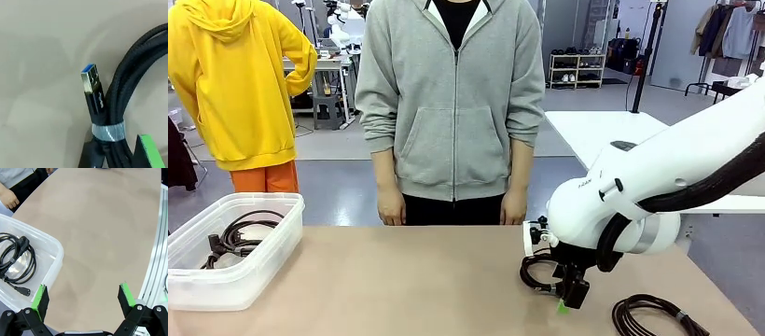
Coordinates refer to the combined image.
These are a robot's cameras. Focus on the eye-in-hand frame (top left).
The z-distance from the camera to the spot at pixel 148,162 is 4.5 inches.
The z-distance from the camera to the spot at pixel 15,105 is 6.3 inches.
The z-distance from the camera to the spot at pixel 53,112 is 6.6 inches.
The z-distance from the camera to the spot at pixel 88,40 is 6.4 inches.
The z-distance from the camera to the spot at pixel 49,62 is 6.3 inches.
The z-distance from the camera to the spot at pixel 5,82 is 6.1 inches.
